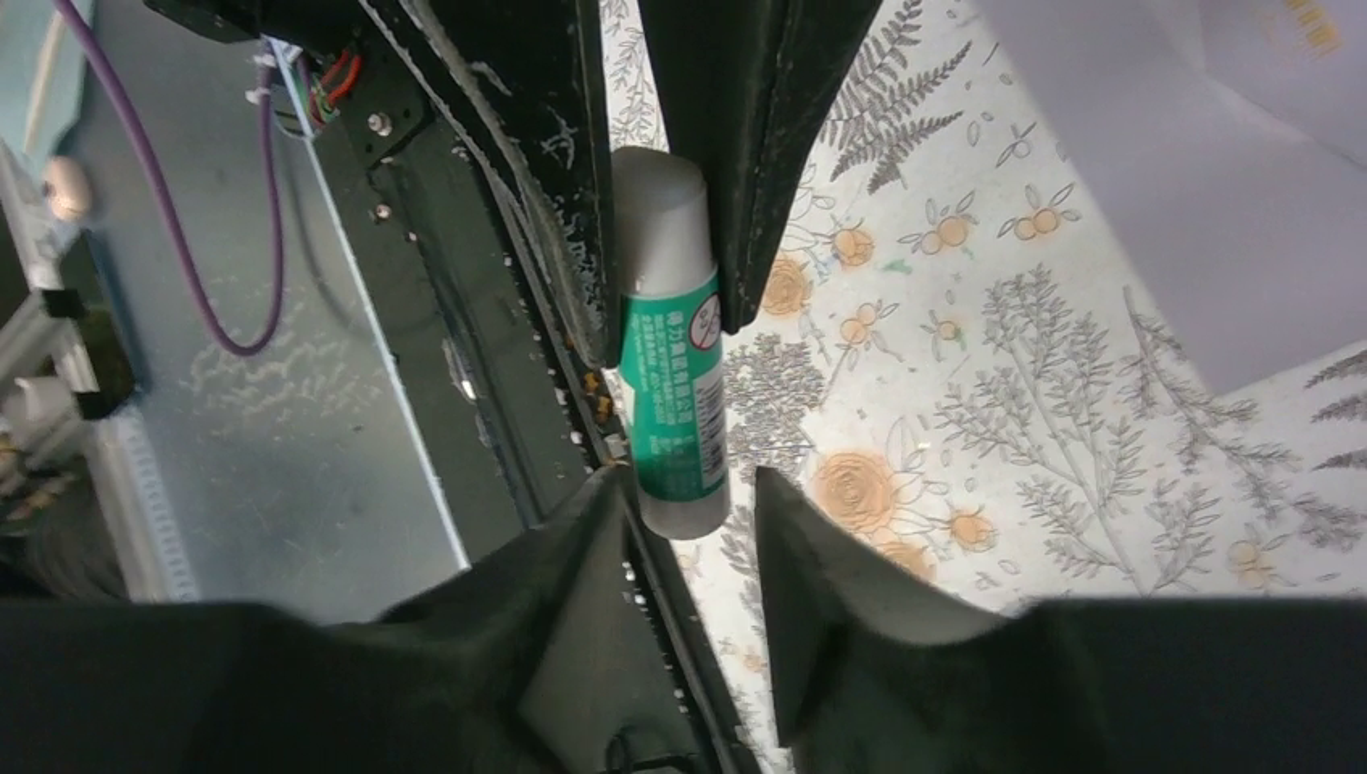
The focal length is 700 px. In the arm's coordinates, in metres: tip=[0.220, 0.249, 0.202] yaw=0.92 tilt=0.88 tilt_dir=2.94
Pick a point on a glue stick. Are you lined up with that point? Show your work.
Glue stick: at (671, 339)
Where the gripper would land, going straight down: (686, 480)
Gap right in the picture ≈ 0.015 m, ignoring height (the point only appears left of the landing spot because of the viewpoint)
Gap up in the picture ≈ 0.030 m
Picture right, in the arm's axes = (cos(yaw), sin(yaw)) = (cos(0.92), sin(0.92)) = (0.606, 0.796)
Picture up, in the arm's axes = (-sin(yaw), cos(yaw)) = (-0.796, 0.606)
Move = gap right · picture right + gap up · picture up = 0.015 · (0.606, 0.796) + 0.030 · (-0.796, 0.606) = (-0.015, 0.030) m
New position = tip + move = (0.220, 0.249) + (-0.015, 0.030) = (0.205, 0.279) m
Length of the move = √((-0.015)² + 0.030²) = 0.034 m
Lined up (within 0.02 m)? 0.034 ≥ 0.02, so no
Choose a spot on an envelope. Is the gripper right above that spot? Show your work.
Envelope: at (1213, 152)
Where the gripper would land, going straight down: (686, 480)
Gap right in the picture ≈ 0.118 m
Gap up in the picture ≈ 0.096 m
Picture right, in the arm's axes = (cos(yaw), sin(yaw)) = (cos(0.92), sin(0.92)) = (0.606, 0.796)
Picture up, in the arm's axes = (-sin(yaw), cos(yaw)) = (-0.796, 0.606)
Move = gap right · picture right + gap up · picture up = 0.118 · (0.606, 0.796) + 0.096 · (-0.796, 0.606) = (-0.005, 0.152) m
New position = tip + move = (0.220, 0.249) + (-0.005, 0.152) = (0.215, 0.401) m
Length of the move = √((-0.005)² + 0.152²) = 0.152 m
Lined up (within 0.02 m)? 0.152 ≥ 0.02, so no
